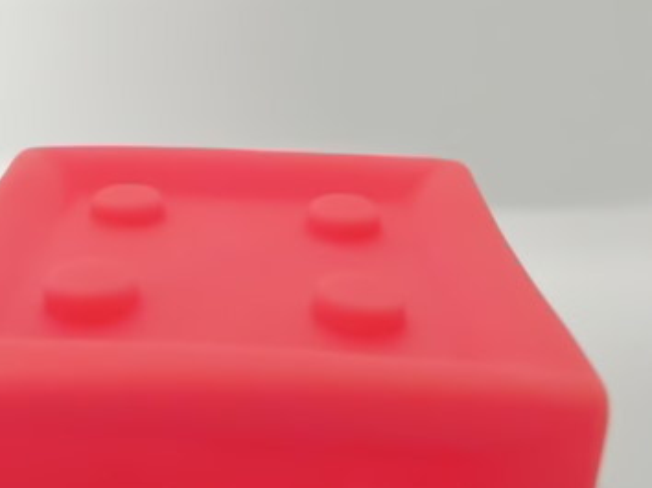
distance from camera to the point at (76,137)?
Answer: 220 millimeters.
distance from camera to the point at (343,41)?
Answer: 216 millimeters.
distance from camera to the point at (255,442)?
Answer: 68 millimeters.
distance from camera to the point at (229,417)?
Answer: 67 millimeters.
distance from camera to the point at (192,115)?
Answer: 220 millimeters.
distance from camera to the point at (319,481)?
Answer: 70 millimeters.
